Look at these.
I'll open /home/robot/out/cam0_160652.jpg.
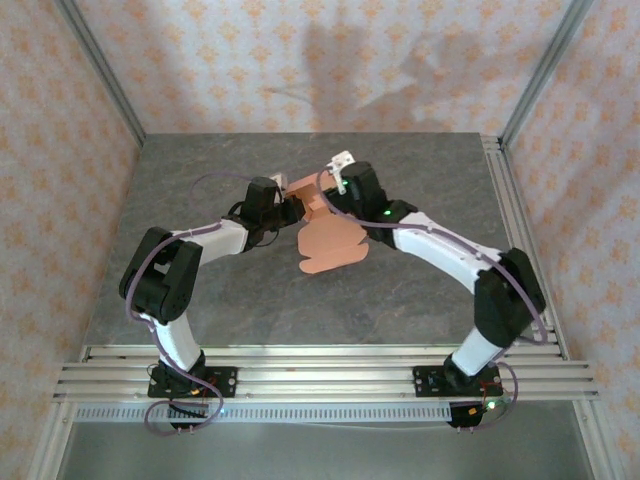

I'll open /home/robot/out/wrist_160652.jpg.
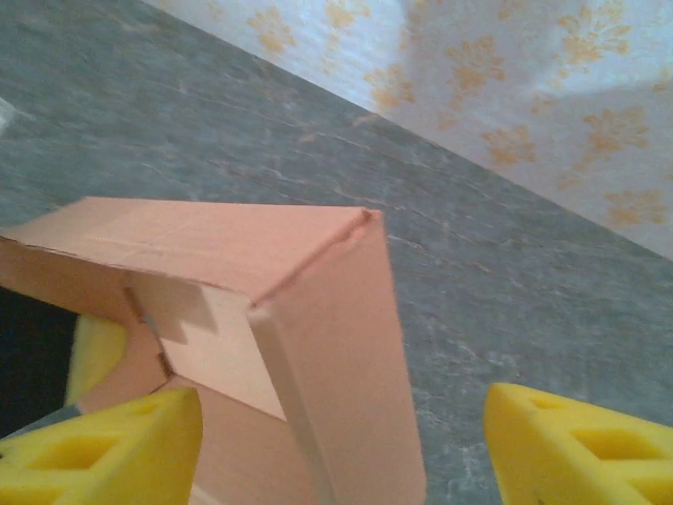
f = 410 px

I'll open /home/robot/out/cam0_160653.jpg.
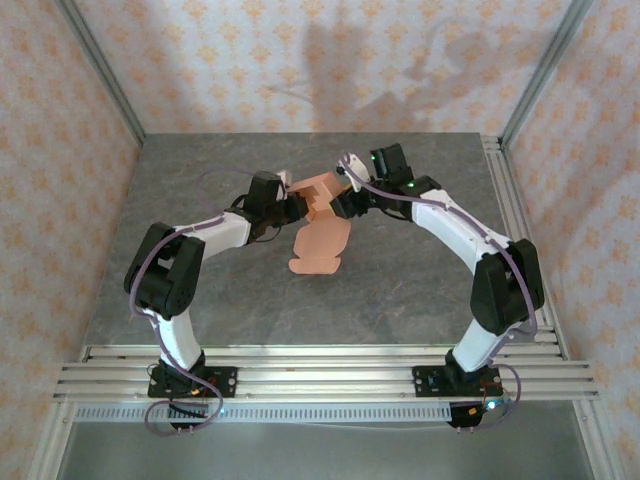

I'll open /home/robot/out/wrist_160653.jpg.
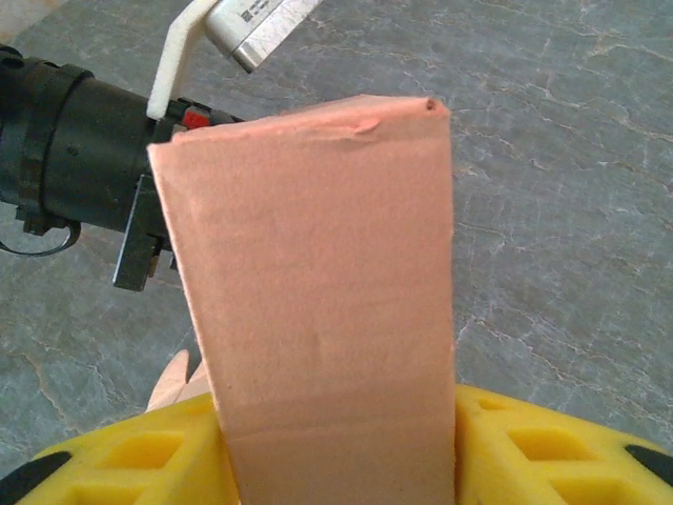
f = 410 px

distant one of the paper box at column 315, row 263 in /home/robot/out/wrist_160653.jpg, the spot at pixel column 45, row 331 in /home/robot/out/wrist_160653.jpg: spot at pixel column 45, row 331 in /home/robot/out/wrist_160653.jpg
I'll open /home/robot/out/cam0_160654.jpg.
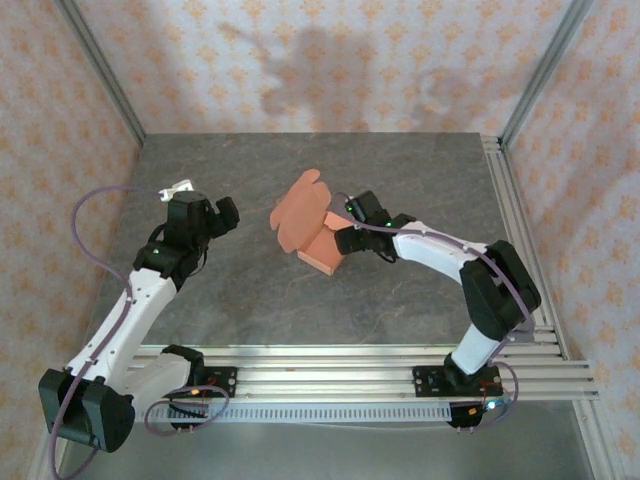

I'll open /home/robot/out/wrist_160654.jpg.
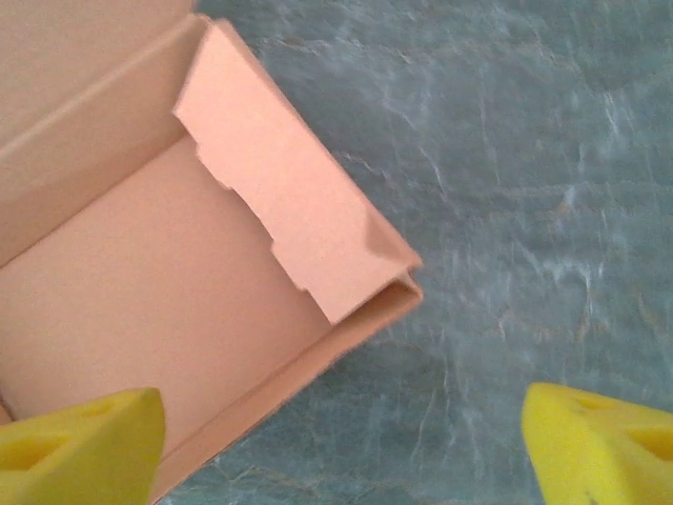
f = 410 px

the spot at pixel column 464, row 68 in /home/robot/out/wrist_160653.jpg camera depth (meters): 0.35
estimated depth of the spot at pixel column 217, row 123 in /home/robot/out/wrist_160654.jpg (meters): 0.14
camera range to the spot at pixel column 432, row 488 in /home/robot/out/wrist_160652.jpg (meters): 0.27
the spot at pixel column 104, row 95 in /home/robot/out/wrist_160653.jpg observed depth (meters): 0.15
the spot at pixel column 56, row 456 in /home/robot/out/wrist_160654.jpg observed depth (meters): 0.06
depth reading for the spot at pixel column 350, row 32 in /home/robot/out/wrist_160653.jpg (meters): 0.39
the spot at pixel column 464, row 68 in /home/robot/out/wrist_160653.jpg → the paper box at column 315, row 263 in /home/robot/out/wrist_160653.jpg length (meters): 0.35
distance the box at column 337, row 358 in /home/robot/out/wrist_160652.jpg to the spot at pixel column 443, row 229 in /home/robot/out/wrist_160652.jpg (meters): 0.33
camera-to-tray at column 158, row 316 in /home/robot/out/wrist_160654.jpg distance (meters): 0.16
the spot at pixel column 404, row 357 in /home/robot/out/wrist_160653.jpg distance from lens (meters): 0.07
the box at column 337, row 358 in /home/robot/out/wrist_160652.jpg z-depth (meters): 0.09
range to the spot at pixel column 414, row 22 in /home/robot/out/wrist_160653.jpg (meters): 0.38
